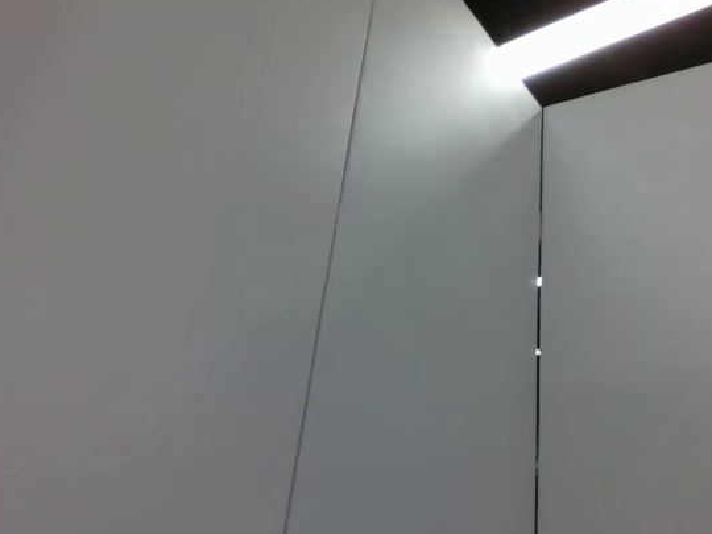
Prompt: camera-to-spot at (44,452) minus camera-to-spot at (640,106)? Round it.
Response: -69 centimetres

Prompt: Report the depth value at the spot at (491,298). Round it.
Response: 96 centimetres

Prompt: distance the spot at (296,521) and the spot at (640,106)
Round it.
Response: 80 centimetres

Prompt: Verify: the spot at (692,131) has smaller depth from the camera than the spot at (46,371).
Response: no

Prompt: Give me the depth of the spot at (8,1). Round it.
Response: 44 centimetres

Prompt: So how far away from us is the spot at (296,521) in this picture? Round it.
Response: 59 centimetres

